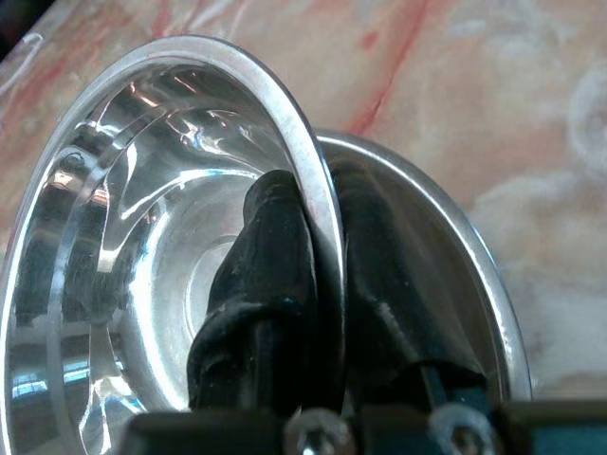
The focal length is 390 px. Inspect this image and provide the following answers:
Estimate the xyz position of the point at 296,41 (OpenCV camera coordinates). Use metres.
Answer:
(-0.004, -0.106, 0.223)

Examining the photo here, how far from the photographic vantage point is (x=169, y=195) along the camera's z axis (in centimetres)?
14.4

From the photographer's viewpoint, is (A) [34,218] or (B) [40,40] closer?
(A) [34,218]

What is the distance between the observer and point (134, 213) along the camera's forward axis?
0.484 ft

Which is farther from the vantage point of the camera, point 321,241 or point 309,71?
point 309,71

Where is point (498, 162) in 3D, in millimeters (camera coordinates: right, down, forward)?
(68, -21, 134)

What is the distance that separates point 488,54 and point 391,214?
4.91 inches

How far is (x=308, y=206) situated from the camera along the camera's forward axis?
68mm

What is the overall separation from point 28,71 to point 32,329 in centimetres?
49.1

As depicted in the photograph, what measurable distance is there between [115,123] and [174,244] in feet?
0.15

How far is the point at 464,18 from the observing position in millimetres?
169

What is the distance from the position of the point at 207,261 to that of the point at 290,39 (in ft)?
0.51

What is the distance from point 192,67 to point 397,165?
7.6 cm

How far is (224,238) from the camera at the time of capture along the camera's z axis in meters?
0.13

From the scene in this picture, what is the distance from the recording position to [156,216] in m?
0.15

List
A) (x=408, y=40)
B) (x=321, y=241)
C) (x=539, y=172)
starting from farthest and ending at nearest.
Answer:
(x=408, y=40) → (x=539, y=172) → (x=321, y=241)

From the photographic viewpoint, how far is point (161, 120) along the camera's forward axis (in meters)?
0.13

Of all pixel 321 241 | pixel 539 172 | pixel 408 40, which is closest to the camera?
pixel 321 241

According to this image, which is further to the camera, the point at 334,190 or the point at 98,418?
the point at 98,418

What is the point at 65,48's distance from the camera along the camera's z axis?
0.46 meters

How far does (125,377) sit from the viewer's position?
0.14 m

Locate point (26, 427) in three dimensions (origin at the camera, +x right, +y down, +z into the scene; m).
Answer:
(-0.094, 0.069, 0.131)

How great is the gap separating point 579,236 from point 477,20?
106 mm
